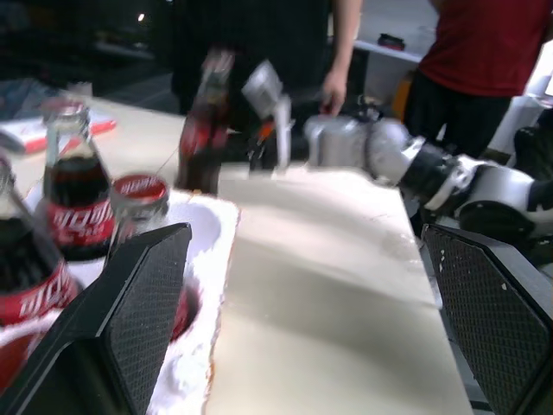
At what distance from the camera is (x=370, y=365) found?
31.5 centimetres

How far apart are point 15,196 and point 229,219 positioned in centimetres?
15.6

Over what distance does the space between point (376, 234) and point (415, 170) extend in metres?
0.16

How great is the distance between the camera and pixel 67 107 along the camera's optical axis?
0.773ft

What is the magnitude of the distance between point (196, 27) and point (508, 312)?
3.128 ft

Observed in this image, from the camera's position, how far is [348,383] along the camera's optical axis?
0.972 ft

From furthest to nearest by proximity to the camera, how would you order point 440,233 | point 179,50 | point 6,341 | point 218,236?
point 179,50, point 218,236, point 6,341, point 440,233

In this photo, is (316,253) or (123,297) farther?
(316,253)

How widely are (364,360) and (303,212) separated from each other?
0.23 meters

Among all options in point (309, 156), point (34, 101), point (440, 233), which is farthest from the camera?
point (34, 101)

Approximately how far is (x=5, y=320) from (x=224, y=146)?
10.12 inches

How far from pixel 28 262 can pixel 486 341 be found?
227mm

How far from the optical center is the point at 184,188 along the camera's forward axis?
412mm

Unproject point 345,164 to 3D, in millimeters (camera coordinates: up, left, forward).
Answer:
(50, -78, 389)

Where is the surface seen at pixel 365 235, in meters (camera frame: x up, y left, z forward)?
(-0.038, -0.127, 0.485)

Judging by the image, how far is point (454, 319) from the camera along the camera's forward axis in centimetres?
8.6

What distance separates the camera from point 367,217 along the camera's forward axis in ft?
1.73

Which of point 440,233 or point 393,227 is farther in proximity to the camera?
point 393,227

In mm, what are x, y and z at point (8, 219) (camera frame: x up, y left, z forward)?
(-6, 147, 185)

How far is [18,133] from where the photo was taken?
1.693 feet

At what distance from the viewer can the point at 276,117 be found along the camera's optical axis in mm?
379

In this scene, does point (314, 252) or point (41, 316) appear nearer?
point (41, 316)

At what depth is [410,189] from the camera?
36.7cm
